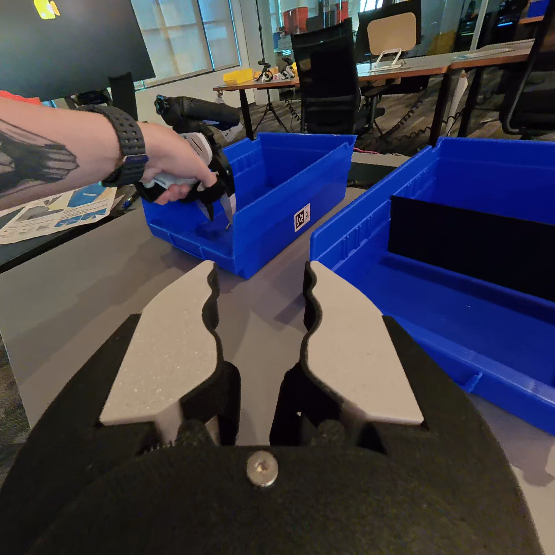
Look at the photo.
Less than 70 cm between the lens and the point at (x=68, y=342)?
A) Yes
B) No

A) Yes

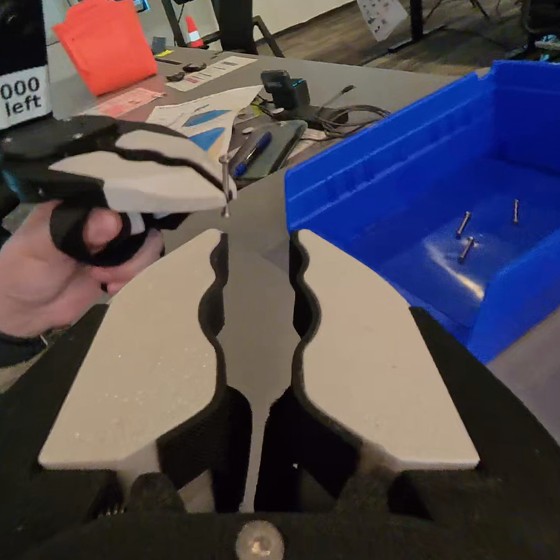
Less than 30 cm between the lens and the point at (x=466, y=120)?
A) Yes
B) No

B) No

